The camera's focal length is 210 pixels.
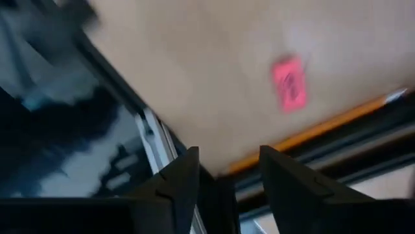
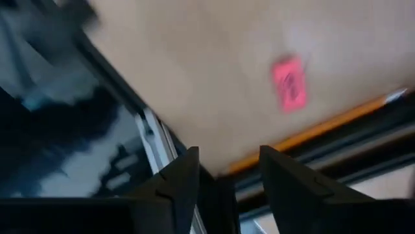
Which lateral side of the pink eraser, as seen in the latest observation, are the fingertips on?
Left
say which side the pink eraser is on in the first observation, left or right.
Right
